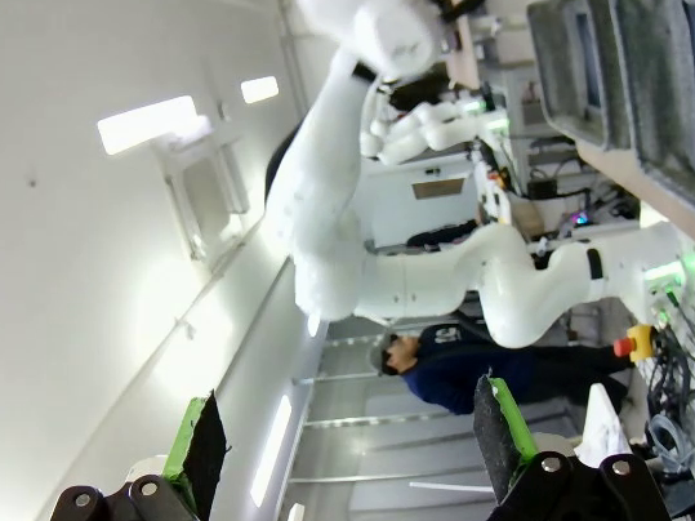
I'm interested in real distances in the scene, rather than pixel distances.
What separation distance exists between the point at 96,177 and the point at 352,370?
2.93 meters

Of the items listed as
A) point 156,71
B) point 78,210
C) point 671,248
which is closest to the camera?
point 671,248

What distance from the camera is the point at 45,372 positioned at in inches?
61.44

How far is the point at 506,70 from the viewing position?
2000 millimetres

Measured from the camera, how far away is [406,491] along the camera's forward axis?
3.38 meters

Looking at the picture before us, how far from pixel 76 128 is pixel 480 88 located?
200.4 cm

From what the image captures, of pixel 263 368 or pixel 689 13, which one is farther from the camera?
pixel 263 368

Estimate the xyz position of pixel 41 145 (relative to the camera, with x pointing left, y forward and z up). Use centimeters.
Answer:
(131.0, 168.6, 50.9)

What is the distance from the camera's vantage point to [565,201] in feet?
8.07

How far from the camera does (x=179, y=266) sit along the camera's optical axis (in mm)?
2656

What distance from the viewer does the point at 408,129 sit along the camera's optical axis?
7.431 feet

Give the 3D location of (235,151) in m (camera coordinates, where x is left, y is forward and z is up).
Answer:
(0.891, 3.621, 0.875)

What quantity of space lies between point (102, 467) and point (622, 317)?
303.4 cm

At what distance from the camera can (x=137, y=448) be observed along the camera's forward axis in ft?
6.51

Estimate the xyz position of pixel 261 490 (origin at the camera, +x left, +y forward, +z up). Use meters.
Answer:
(0.601, 3.001, -1.618)

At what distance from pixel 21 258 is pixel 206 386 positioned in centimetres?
146.0

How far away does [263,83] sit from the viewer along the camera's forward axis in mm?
4546

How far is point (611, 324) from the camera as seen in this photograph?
2.81 m

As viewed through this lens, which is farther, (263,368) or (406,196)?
(406,196)

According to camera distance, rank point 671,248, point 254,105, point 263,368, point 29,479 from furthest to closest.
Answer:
point 254,105 > point 263,368 > point 29,479 > point 671,248

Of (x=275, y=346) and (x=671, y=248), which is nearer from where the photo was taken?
(x=671, y=248)

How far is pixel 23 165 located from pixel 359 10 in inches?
69.47

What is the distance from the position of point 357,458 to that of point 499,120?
2.88m
